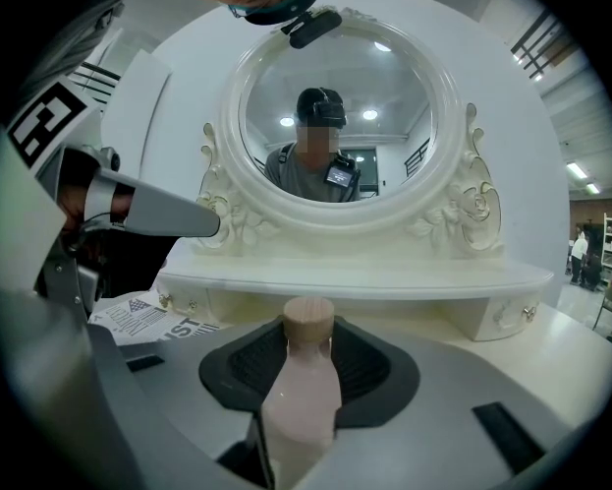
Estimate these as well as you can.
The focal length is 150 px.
Please compare the tan cap at 308,319 and the surface at 425,333 and say which is nearer to the camera. -> the tan cap at 308,319
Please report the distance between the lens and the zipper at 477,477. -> not in this picture
Can you see the raised shelf? (yes/no) -> yes
